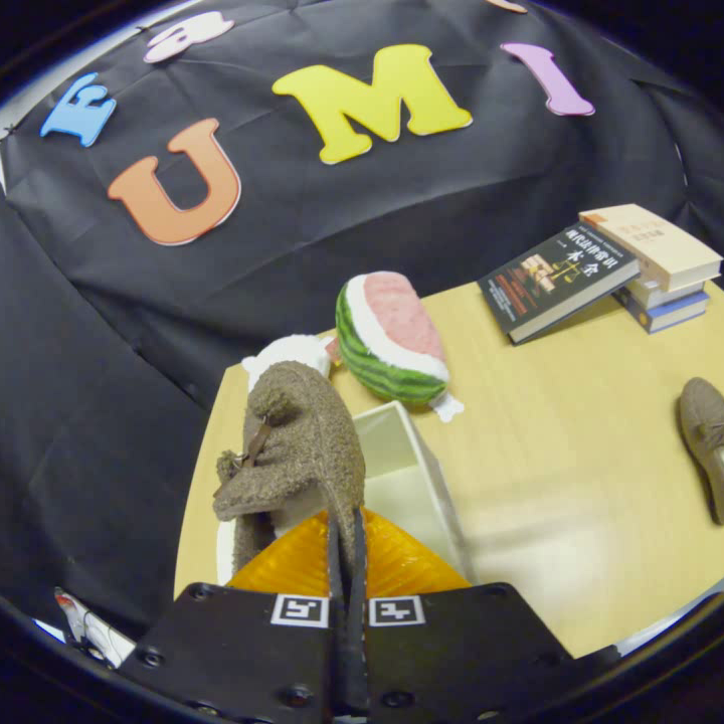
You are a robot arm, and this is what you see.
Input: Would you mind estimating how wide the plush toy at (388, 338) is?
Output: 142 millimetres
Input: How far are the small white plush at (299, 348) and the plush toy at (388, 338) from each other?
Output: 175 millimetres
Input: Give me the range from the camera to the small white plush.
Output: 542 millimetres
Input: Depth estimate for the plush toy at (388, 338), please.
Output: 440 millimetres
